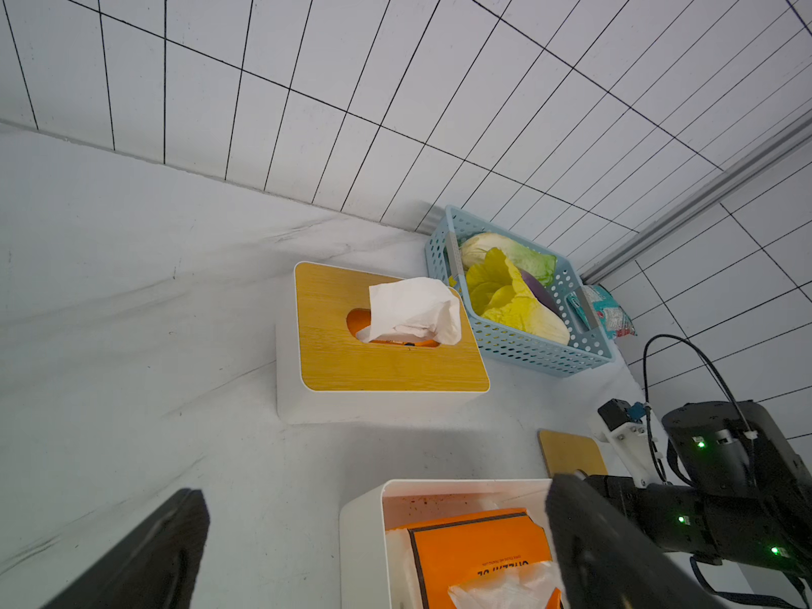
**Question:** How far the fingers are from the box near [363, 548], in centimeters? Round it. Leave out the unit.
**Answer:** 22

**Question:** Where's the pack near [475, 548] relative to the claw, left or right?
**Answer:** right

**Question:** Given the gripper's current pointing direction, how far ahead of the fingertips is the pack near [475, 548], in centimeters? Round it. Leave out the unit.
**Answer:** 10

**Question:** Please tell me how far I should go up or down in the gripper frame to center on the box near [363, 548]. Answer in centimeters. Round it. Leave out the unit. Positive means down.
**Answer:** 19

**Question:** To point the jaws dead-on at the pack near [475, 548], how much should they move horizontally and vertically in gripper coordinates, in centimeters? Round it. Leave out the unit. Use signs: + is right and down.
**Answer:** (10, 20)

